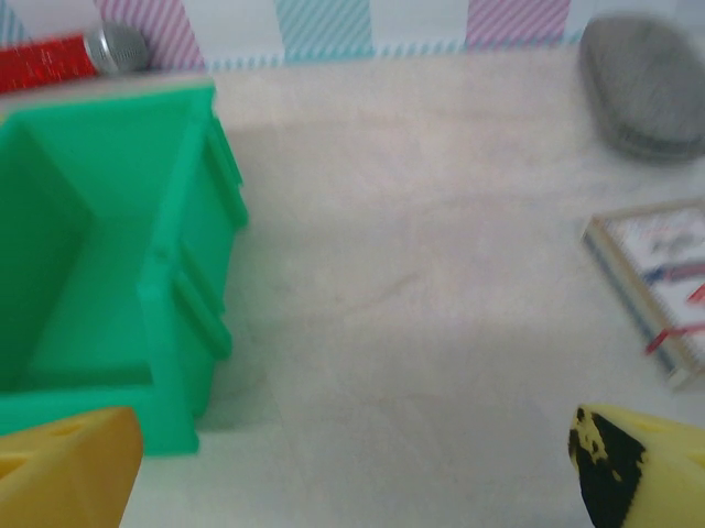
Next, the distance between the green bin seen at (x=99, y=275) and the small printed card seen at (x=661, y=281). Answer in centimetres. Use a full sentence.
The distance from the green bin seen at (x=99, y=275) to the small printed card seen at (x=661, y=281) is 29.7 centimeters.
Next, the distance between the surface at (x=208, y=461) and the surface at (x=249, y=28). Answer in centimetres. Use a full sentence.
The distance from the surface at (x=208, y=461) to the surface at (x=249, y=28) is 38.8 centimeters.
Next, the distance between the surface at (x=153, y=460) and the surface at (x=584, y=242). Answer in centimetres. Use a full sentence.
The distance from the surface at (x=153, y=460) to the surface at (x=584, y=242) is 24.0 centimeters.
